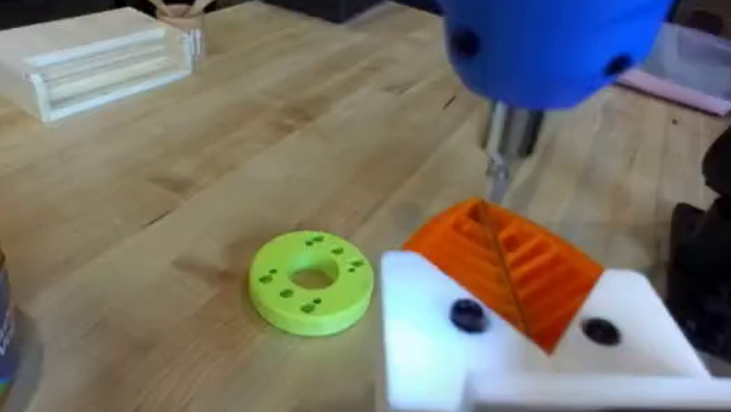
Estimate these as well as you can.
Please report the distance between the lens and point column 38, row 110. I need it in m. Answer in JSON. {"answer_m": 0.497}
Which is nearer to the camera, would you say: point column 312, row 285 or point column 167, row 166? Answer in JSON. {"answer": "point column 312, row 285"}
Now determine: point column 667, row 201 or point column 595, row 60, which is farther from the camera? Answer in JSON. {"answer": "point column 667, row 201"}
Point column 357, row 168 — depth? I need it in m. Answer in JSON. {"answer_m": 0.521}
